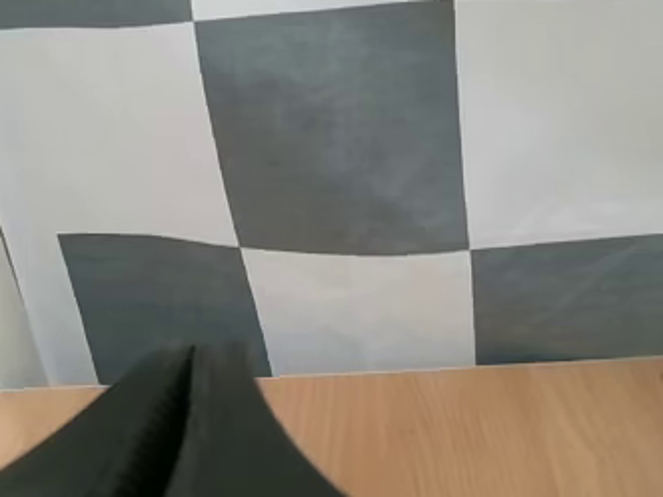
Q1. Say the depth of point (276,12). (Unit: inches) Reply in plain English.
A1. I'd estimate 18.1 inches.

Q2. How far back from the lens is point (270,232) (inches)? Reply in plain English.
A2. The camera is 20.6 inches from point (270,232).

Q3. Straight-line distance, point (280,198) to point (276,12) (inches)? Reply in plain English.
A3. It comes to 4.7 inches.

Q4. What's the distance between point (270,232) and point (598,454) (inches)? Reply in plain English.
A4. They're about 9.5 inches apart.

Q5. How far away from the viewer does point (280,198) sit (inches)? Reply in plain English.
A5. Close to 20.1 inches.

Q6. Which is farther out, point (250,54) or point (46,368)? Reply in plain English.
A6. It's point (46,368).

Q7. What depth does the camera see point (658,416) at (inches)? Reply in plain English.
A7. 18.2 inches.

